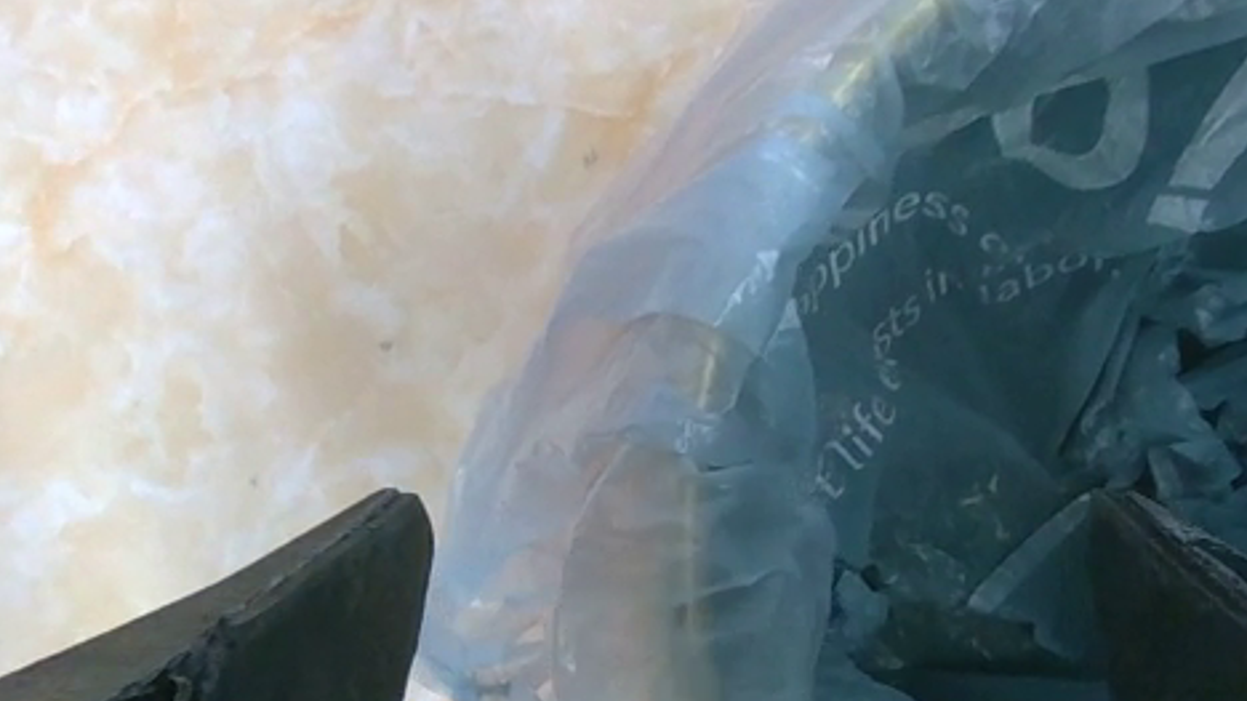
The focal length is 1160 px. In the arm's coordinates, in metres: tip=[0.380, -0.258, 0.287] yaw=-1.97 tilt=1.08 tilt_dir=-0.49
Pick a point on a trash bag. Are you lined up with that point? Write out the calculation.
Trash bag: at (726, 534)
Where the gripper would land, going straight down: (751, 523)
Error right in the picture ≈ -0.004 m
Error up in the picture ≈ -0.002 m
Picture right, in the arm's axes = (cos(yaw), sin(yaw)) = (cos(-1.97), sin(-1.97)) = (-0.389, -0.921)
Picture up, in the arm's axes = (-sin(yaw), cos(yaw)) = (0.921, -0.389)
Move = error right * picture right + error up * picture up = -0.004 * (-0.389, -0.921) + (-0.002) * (0.921, -0.389) = (0.000, 0.004) m
New position = tip + move = (0.380, -0.258) + (0.000, 0.004) = (0.380, -0.254) m
Distance to move = sqrt(0.000^2 + 0.004^2) = 0.004 m
Lined up (within 0.02 m)? 0.004 < 0.02, so yes
